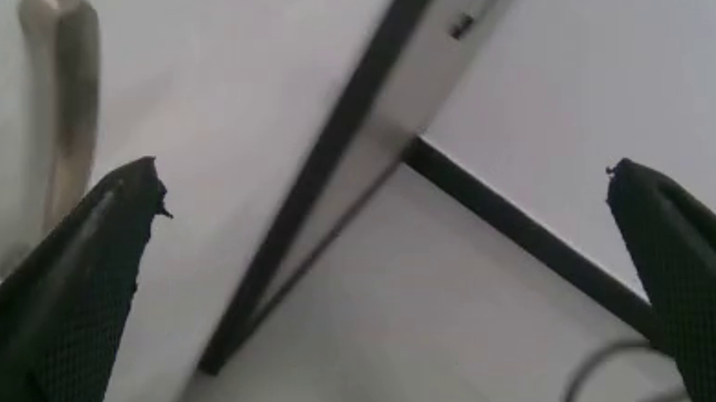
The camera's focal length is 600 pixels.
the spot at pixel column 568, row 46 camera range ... 37.4 inches
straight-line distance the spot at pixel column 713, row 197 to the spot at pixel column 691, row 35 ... 10.4 inches
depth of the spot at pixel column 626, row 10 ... 35.9 inches
